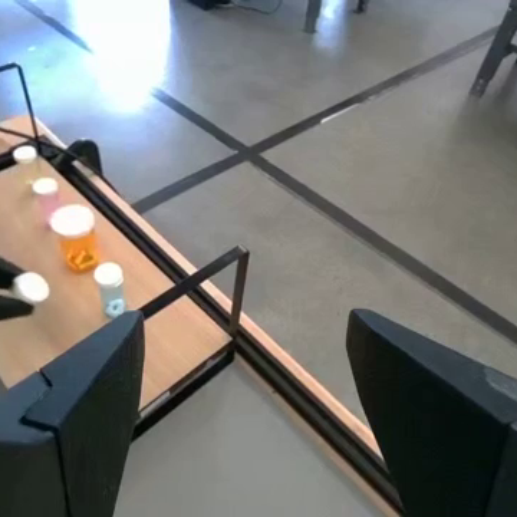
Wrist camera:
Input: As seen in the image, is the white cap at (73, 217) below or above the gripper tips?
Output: Above.
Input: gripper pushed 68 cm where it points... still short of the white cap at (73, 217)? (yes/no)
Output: No.
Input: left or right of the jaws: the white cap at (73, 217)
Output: Left.
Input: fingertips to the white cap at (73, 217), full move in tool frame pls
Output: 16.0 cm to the left, 7.8 cm down, 38.7 cm forward.
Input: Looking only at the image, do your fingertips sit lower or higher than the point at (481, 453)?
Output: Higher.
